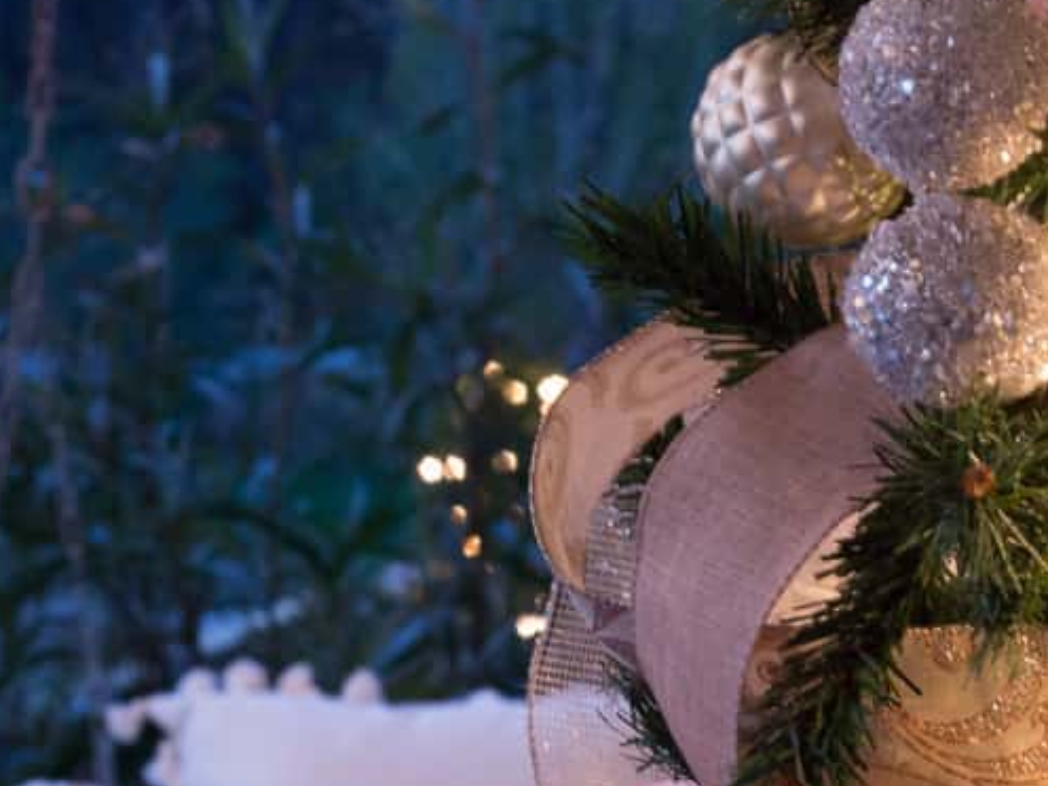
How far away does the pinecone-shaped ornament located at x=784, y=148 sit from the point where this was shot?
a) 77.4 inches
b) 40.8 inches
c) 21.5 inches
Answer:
b
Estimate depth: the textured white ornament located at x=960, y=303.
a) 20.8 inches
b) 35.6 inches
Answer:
b
